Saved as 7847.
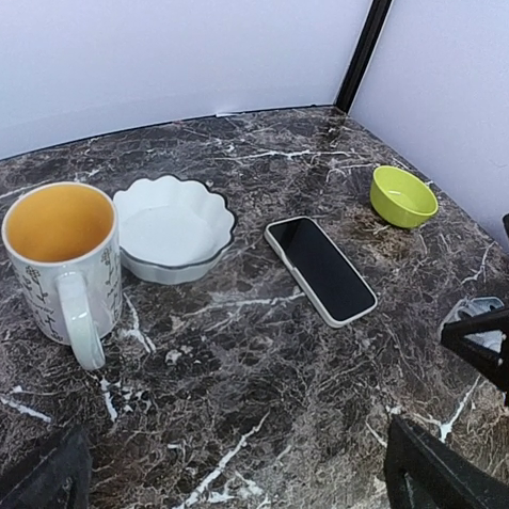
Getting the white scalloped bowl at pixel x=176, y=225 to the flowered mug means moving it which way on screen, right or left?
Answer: left
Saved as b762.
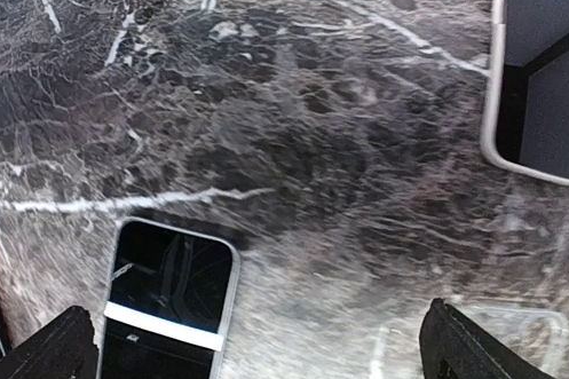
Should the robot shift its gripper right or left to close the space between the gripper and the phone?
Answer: right
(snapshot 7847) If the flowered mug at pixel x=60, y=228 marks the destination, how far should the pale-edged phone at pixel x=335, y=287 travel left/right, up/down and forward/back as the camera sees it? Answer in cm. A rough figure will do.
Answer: left 26 centimetres, up 6 centimetres and back 11 centimetres
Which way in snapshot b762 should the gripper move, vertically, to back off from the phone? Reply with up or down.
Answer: down
